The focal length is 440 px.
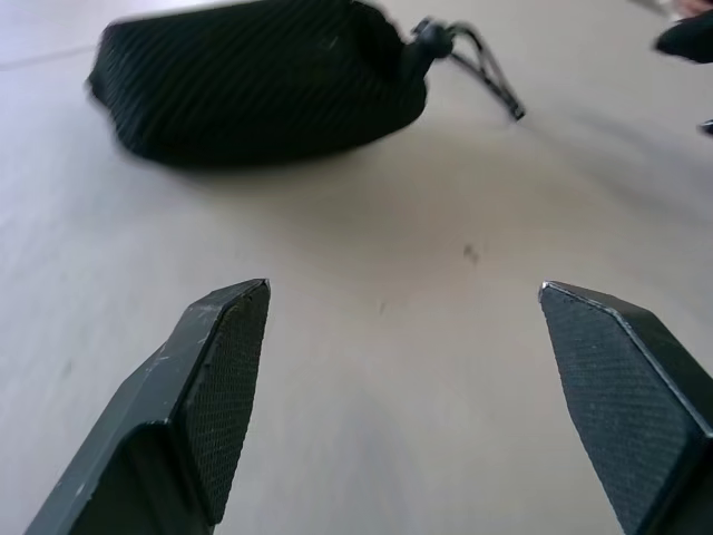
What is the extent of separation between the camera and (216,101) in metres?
0.165

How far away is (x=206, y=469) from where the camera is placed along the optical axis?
65 millimetres

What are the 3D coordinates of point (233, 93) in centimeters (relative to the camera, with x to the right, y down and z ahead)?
(-4.7, -6.7, 16.6)

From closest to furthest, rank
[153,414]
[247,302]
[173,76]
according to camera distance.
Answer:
1. [153,414]
2. [247,302]
3. [173,76]

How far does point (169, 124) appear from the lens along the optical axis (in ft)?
0.536

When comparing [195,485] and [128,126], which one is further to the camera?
[128,126]

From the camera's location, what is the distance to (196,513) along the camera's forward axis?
0.219 ft

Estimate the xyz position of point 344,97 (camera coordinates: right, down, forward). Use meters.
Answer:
(-0.005, -0.071, 0.180)

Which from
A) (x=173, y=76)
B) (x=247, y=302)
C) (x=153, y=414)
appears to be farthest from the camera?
(x=173, y=76)

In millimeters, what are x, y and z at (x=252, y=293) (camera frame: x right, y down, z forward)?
(-21, 5, 87)

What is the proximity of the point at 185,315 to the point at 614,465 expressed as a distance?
77 mm

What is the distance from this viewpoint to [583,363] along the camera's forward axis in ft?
0.272

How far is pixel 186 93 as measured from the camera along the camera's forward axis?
16.2 centimetres

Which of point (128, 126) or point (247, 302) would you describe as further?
point (128, 126)

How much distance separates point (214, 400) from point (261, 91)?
0.135 m

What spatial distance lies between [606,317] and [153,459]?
7.5 centimetres

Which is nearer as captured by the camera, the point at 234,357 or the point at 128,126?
the point at 234,357

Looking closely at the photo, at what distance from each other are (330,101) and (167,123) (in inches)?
2.49

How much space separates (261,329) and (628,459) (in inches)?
2.76

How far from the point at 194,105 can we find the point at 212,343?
12.5 centimetres

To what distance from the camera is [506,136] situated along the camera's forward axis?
0.237m

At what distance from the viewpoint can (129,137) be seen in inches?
6.53

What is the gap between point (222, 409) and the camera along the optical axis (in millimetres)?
71
